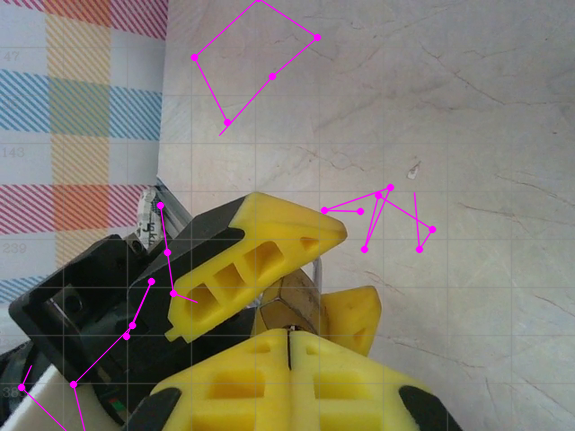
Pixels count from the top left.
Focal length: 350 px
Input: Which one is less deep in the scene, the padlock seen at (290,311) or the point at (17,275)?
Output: the padlock seen at (290,311)
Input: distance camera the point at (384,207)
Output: ~0.217 m
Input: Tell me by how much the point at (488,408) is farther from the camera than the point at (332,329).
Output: ~0.043 m
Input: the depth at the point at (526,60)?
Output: ~0.149 m
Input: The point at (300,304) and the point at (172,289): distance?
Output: ~0.041 m
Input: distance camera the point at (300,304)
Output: ~0.116 m
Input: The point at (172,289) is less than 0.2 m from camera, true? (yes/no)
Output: yes
